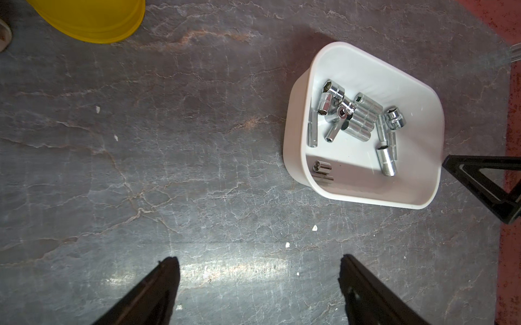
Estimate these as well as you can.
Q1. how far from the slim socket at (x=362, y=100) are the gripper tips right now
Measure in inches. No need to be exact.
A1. 11 inches.

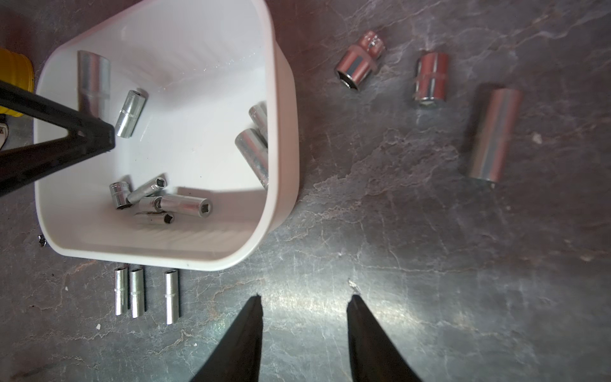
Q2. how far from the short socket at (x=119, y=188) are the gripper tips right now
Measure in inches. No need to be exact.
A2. 10 inches.

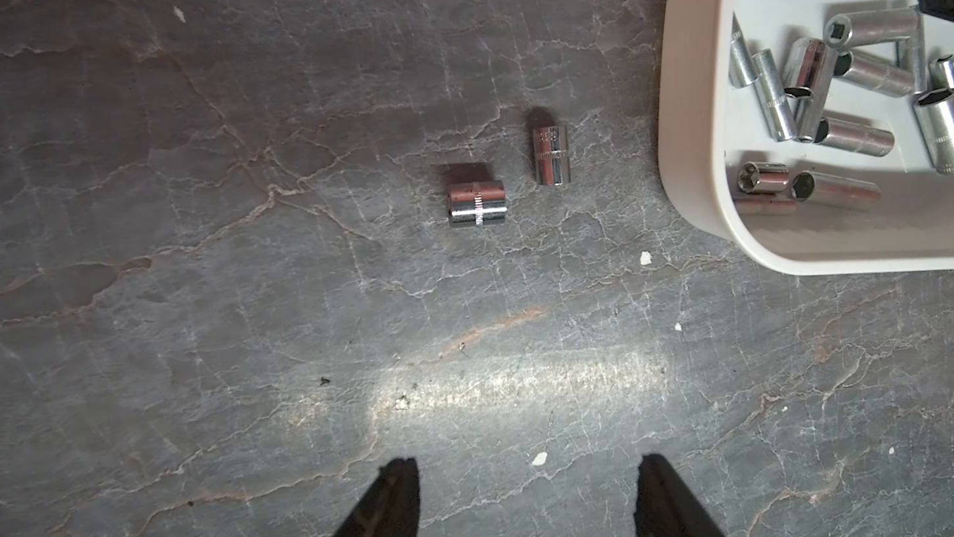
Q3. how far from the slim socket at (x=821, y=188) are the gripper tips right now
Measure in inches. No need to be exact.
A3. 9 inches.

